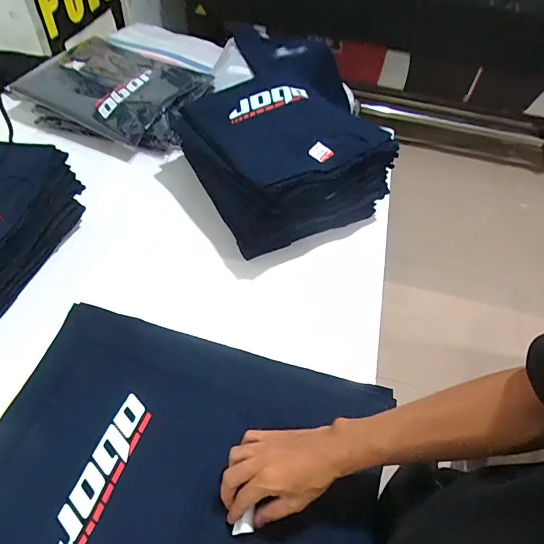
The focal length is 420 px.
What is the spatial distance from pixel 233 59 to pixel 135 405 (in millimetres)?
935

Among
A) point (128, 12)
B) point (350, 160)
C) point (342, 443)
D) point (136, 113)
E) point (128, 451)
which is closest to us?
point (342, 443)

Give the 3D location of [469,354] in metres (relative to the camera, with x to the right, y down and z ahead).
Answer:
(0.793, 0.332, 1.669)

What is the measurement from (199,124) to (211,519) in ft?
2.142

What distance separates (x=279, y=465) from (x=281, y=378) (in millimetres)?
162

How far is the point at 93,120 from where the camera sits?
35.42 inches

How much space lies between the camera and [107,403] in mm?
578

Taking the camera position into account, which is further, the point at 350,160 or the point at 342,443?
the point at 350,160

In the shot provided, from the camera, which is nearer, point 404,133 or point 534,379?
point 534,379

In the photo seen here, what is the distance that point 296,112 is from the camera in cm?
80.7

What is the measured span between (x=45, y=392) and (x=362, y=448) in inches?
16.74

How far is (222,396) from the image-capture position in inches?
23.56

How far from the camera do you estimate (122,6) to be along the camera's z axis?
210.0 cm

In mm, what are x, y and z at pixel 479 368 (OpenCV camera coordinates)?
(828, 386, 1660)

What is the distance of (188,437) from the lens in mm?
565

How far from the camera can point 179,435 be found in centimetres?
56.5

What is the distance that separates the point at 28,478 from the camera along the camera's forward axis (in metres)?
0.503

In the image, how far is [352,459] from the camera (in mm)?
470

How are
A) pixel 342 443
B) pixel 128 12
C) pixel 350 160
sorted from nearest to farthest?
pixel 342 443
pixel 350 160
pixel 128 12

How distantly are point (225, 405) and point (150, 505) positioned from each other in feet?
0.495

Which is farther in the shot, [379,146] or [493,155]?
[493,155]

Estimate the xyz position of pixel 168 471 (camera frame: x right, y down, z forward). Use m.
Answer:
(-0.133, 0.255, 0.535)

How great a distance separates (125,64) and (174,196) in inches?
16.02
